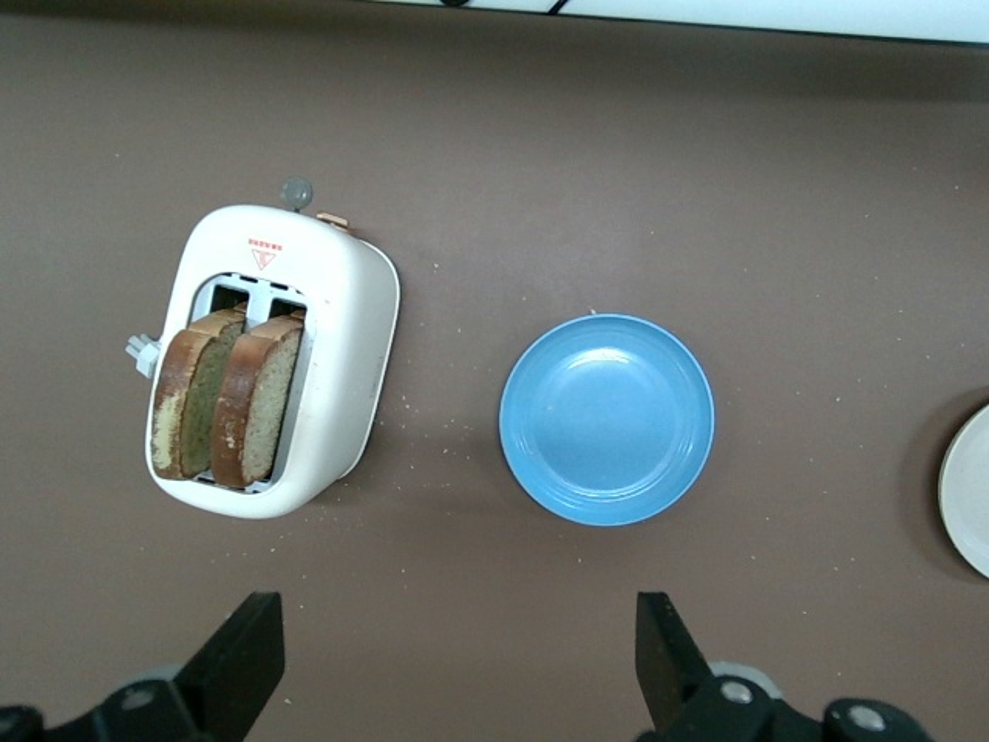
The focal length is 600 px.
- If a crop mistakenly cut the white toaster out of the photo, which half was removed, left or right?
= left
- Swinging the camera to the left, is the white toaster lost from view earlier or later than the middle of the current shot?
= later
